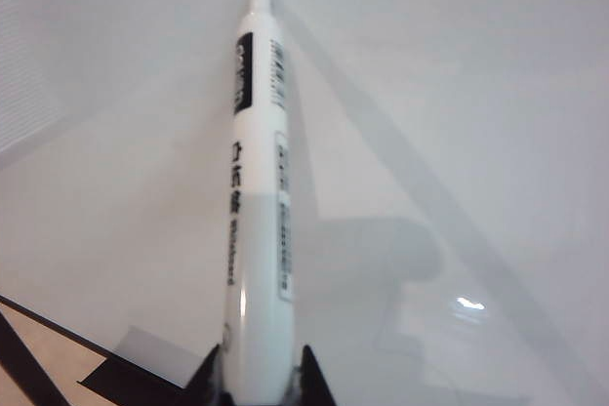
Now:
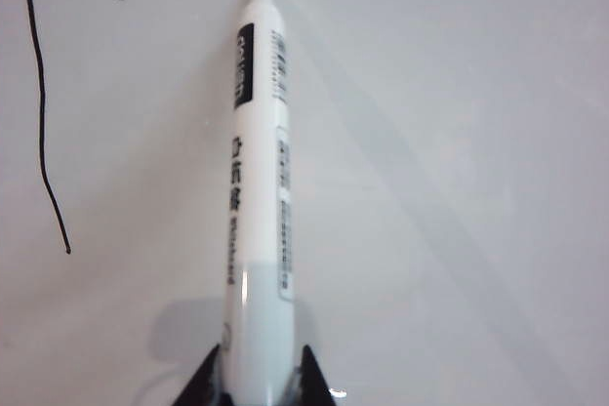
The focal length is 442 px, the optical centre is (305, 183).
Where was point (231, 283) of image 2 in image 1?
on the gripper
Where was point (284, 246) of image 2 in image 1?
moved
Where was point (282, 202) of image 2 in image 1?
moved
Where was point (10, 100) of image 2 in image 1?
out of view
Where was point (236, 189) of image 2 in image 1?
moved
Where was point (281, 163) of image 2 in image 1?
moved
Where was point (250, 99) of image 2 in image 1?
moved
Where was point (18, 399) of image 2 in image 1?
[187, 217]
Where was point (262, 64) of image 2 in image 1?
moved
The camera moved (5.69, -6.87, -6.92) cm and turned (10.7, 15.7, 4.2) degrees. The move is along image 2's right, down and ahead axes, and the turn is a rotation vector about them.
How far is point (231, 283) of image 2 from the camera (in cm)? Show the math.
Match in image 1: it moves with the camera, so can't triangulate
Depth by eye ≈ 9.3 cm
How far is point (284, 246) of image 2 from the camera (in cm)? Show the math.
Match in image 1: it moved, so can't triangulate
Depth by eye ≈ 10.0 cm
